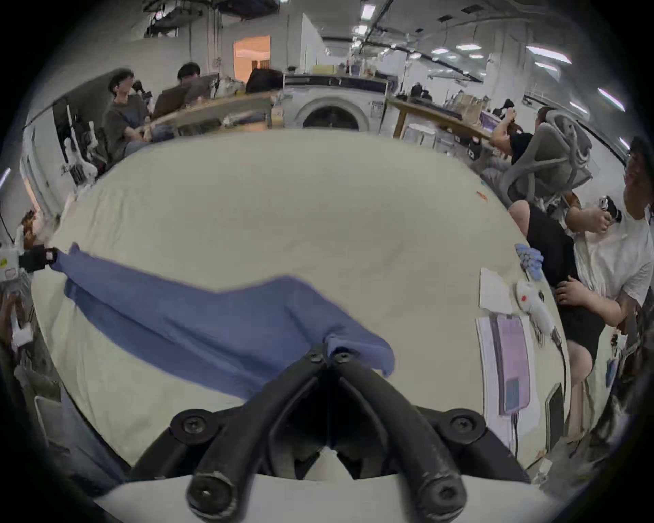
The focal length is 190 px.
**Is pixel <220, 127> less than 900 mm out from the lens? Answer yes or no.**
no

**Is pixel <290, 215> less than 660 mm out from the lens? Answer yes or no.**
yes

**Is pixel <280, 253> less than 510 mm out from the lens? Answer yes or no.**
yes

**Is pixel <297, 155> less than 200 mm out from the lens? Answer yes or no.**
no

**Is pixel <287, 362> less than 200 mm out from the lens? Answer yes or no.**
yes

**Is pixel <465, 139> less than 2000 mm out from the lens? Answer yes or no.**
no

